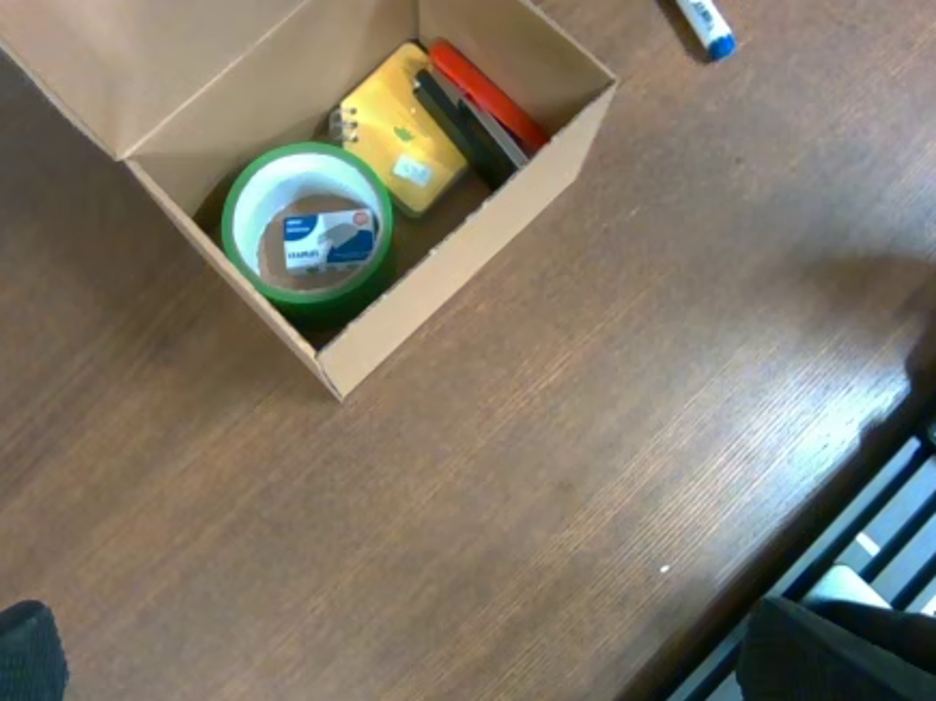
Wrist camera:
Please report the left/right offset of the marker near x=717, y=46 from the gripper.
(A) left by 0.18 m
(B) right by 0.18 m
(B) right by 0.18 m
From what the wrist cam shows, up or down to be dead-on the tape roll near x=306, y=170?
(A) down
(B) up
(B) up
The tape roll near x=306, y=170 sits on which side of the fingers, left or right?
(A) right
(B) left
(B) left
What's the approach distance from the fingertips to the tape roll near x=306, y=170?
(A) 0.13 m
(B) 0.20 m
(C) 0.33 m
(C) 0.33 m
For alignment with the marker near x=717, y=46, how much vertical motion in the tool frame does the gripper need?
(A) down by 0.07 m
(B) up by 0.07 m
(B) up by 0.07 m
